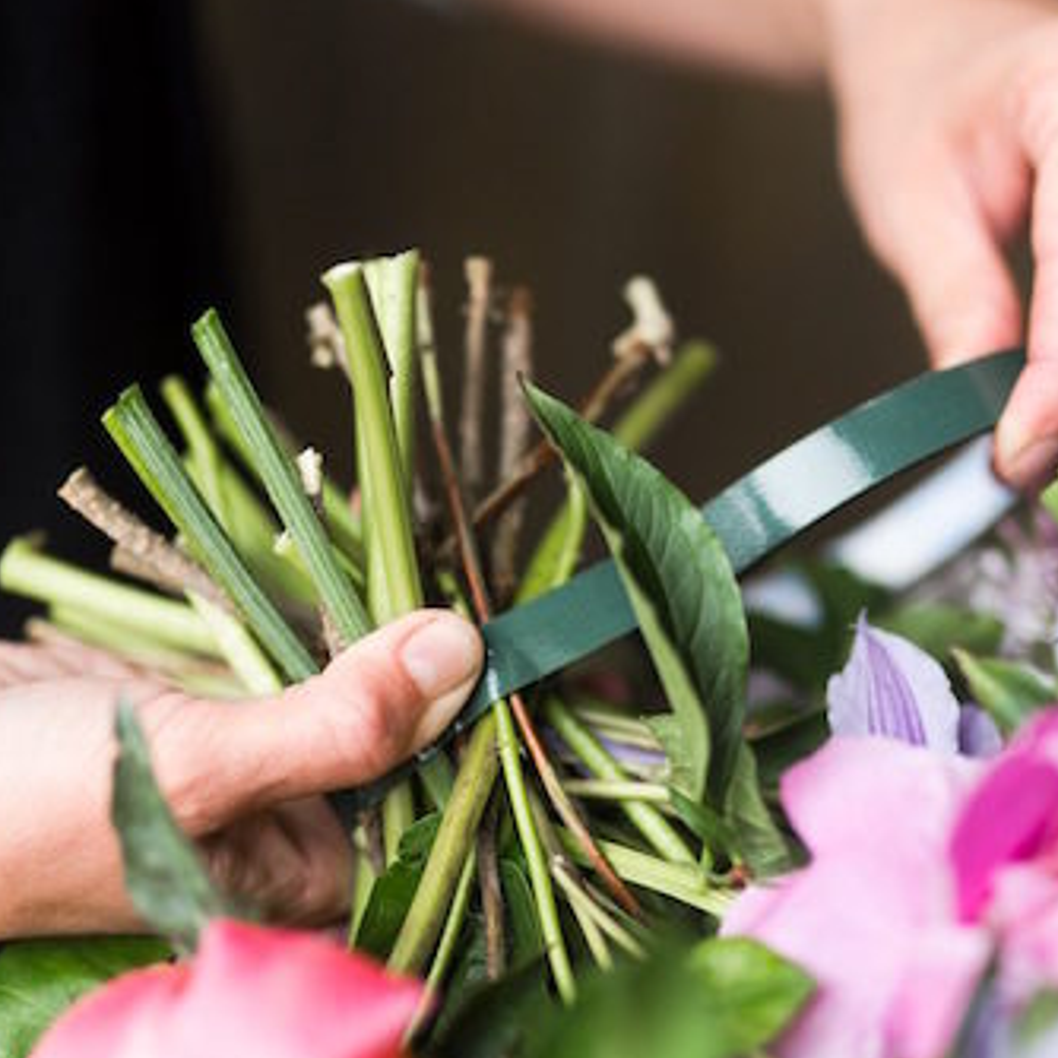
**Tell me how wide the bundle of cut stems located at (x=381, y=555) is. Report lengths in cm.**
14.0 cm

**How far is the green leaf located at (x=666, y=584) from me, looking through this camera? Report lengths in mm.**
549 mm

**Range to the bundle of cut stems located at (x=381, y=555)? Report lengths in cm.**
63.6 cm

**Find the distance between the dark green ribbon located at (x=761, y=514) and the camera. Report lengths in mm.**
597 mm

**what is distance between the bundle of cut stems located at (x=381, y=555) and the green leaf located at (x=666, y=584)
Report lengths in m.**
0.109 m

